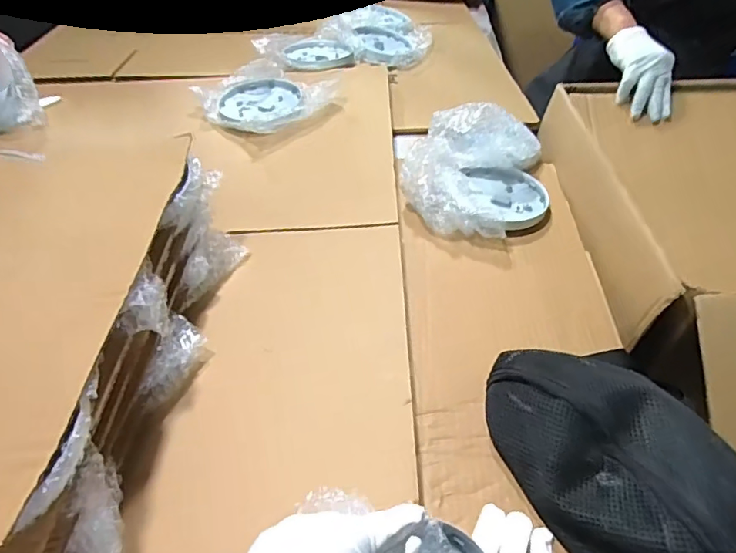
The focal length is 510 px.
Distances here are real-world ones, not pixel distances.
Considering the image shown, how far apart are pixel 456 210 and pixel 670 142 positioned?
1.315 ft

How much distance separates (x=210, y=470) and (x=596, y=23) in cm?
83.6

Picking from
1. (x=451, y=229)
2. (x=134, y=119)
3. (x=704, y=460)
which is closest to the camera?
(x=704, y=460)

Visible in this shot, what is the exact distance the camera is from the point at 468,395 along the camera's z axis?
19.40 inches

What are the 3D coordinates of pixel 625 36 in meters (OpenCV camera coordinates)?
(0.387, -0.360, 0.762)

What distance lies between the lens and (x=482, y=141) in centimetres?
68.4

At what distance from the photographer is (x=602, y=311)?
0.56 metres

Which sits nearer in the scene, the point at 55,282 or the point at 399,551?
the point at 399,551

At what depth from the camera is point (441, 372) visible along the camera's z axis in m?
0.51

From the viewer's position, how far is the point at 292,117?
29.95 inches

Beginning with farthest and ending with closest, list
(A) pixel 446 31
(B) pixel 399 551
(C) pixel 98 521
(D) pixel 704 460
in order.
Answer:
(A) pixel 446 31, (D) pixel 704 460, (C) pixel 98 521, (B) pixel 399 551

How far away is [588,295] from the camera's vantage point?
0.58m

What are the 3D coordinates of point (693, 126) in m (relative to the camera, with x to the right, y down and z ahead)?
(0.484, -0.224, 0.755)

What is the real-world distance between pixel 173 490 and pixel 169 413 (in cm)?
6.9

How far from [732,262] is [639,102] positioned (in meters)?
0.27

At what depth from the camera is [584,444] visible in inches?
15.61

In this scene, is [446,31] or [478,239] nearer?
[478,239]

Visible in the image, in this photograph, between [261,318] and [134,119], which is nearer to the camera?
[261,318]

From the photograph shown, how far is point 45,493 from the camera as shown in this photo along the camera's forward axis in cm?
29.0

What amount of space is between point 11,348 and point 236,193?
1.079ft

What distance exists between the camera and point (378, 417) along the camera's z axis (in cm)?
45.5

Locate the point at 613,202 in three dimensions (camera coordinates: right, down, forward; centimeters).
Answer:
(29.3, -8.8, 60.7)

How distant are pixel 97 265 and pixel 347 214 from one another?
30.6 cm
